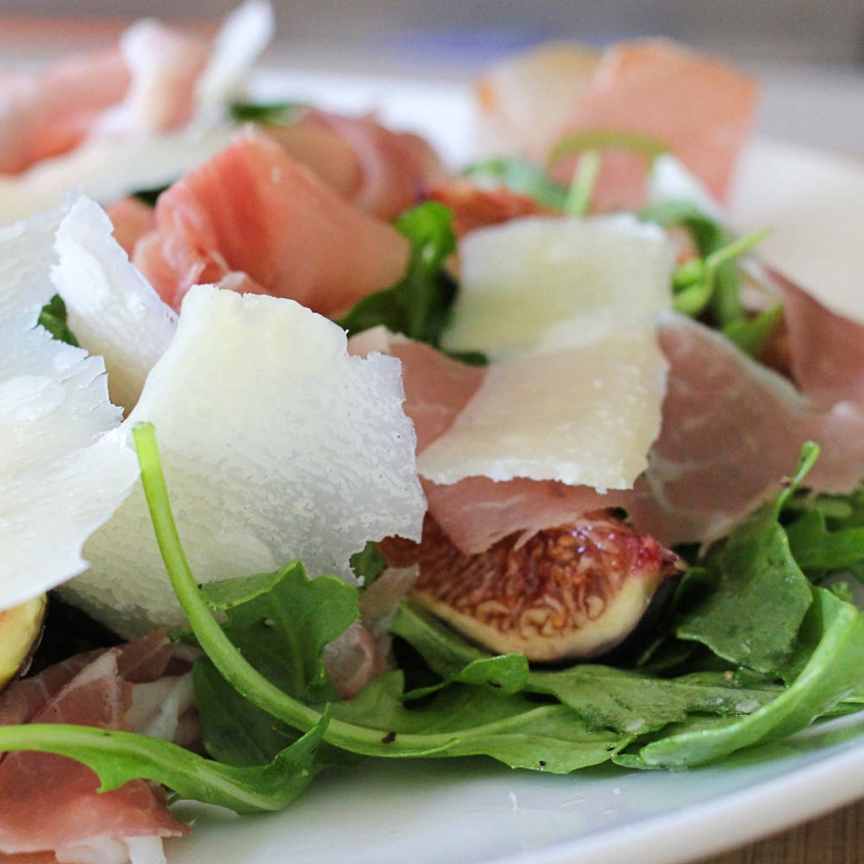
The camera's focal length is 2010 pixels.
distance from the prosciutto slice at <30, 789> to the green arugula stem at <249, 672> is roughly 3.0 centimeters
From the lens, the green arugula stem at <249, 672> is about 24.9 centimeters away.
Looking through the camera, the prosciutto slice at <30, 789> is about 24.6 centimeters away.
Point <364, 497> and point <738, 444> sit about 7.4 centimeters from each other.
The estimated depth of point <130, 609> from the camera is 25.9 centimeters.
